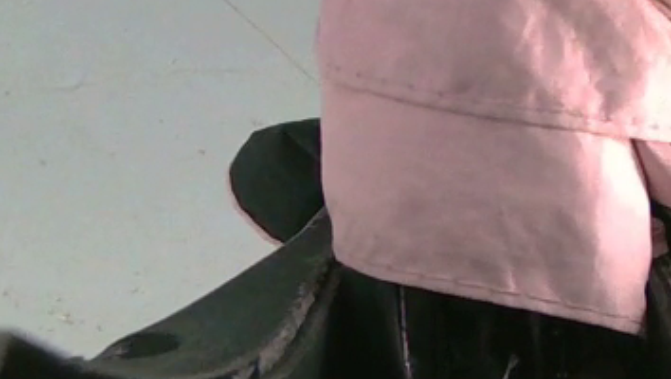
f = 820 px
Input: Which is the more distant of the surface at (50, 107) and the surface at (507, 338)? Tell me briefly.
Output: It would be the surface at (50, 107).
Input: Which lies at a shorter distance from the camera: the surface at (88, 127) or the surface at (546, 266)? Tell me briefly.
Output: The surface at (546, 266), it seems.
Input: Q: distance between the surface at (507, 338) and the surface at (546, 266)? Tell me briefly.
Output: Estimated: 1.1 centimeters.
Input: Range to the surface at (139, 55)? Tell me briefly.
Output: Its depth is about 33.2 centimeters.
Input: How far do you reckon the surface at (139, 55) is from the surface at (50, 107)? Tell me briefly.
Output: About 3.6 centimeters, straight-line.
